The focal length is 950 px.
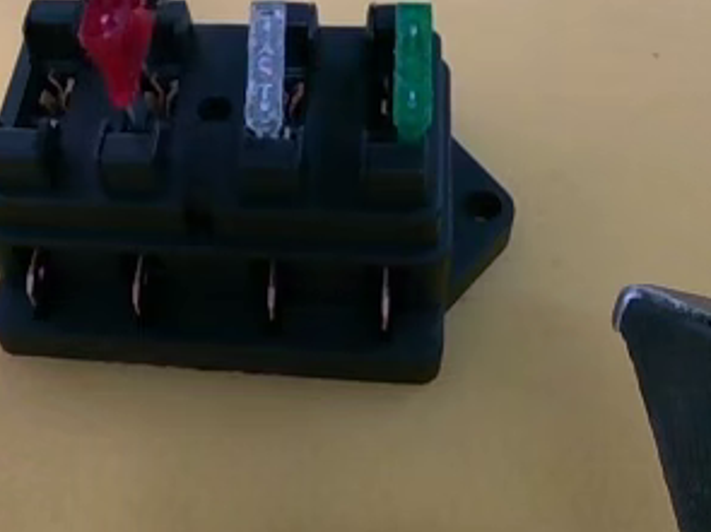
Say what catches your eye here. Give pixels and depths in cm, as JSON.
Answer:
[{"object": "green fuse", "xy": [406, 68], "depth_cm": 11.8}, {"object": "red fuse", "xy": [116, 42], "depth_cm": 11.0}, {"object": "black fuse box", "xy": [230, 213], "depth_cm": 11.8}, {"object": "grey fuse", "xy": [268, 68], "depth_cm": 11.8}]

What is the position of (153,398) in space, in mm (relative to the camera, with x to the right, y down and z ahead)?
(-29, 19, 135)

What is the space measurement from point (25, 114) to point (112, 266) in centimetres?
2.4

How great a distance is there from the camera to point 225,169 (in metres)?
0.120

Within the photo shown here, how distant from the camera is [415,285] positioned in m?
0.127

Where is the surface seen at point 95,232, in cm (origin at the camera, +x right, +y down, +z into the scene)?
(-3.4, -0.4, 12.2)

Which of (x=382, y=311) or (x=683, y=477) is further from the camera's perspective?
(x=382, y=311)

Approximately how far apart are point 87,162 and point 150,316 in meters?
0.023

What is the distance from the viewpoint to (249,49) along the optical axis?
0.119m

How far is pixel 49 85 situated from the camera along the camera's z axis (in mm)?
129

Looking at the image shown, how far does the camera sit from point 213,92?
12.6cm

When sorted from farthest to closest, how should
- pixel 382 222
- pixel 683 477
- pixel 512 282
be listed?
pixel 512 282 > pixel 382 222 > pixel 683 477

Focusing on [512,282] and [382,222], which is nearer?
[382,222]

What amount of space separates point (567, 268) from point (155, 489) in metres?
0.067

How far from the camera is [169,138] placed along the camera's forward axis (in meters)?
0.121

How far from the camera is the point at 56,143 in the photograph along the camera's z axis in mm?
121

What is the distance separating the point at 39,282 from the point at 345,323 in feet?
0.140

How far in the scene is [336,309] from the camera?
13.1cm
